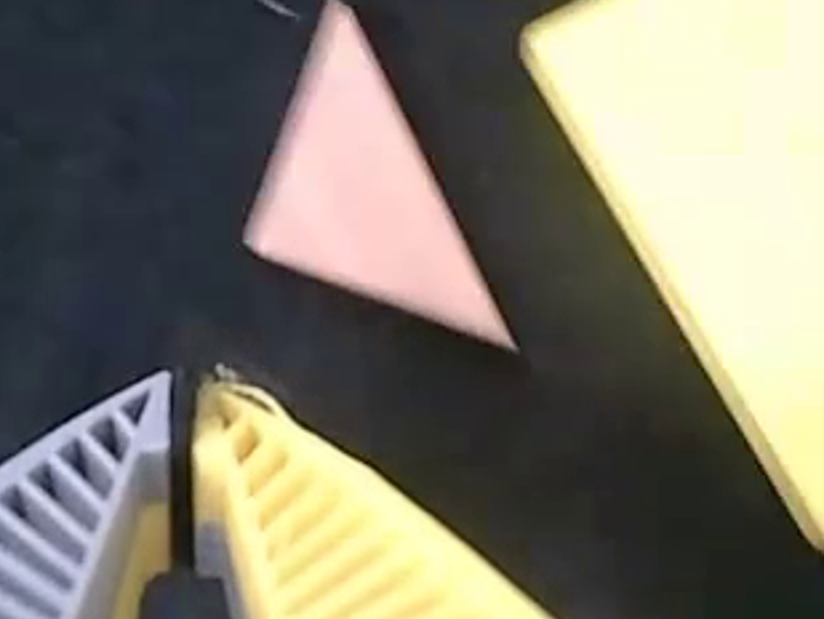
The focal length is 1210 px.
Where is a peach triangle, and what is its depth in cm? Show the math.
Location: (361, 196)
Opposite edges: (255, 253), (430, 168)
Span in the image = √((430 - 255)² + (253 - 168)²) = 195 px
Physical span ≈ 2.4 cm
Distance from the camera = focal length × physical span / span in the image = 1210 × 2.4 / 195 = 14.9 cm
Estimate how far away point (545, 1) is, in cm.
16.3
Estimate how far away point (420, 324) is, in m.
0.154
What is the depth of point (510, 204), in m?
0.156
